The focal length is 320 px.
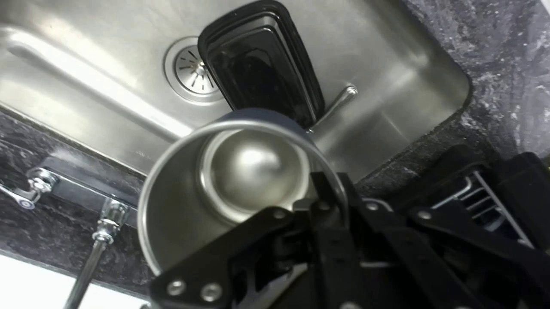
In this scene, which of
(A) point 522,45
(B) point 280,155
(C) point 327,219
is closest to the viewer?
(C) point 327,219

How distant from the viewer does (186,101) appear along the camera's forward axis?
0.537m

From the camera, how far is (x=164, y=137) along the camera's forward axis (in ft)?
1.853

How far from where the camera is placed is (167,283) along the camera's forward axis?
85mm

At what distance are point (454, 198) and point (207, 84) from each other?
396mm

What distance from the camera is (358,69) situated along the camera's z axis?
49.4 centimetres

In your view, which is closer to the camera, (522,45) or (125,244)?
(522,45)

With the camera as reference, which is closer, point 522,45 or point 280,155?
point 280,155

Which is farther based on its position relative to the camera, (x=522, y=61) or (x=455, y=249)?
(x=522, y=61)

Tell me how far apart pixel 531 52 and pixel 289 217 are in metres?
0.366

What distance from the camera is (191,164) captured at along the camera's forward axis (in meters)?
0.192

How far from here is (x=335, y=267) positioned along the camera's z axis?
0.085 metres

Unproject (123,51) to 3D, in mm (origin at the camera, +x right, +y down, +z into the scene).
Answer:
(-232, -160, 483)

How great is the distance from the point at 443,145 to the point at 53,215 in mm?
581

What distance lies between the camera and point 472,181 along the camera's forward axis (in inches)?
15.47

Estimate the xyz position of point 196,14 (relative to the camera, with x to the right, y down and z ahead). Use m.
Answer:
(-0.112, -0.201, 0.447)

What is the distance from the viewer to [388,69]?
0.494 meters

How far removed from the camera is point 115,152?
19.50 inches

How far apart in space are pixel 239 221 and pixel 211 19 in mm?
344

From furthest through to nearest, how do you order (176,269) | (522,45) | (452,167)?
(452,167)
(522,45)
(176,269)

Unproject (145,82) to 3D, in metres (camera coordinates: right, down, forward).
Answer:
(-0.212, -0.121, 0.516)

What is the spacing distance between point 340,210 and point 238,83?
1.176 feet

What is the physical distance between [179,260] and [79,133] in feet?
1.305
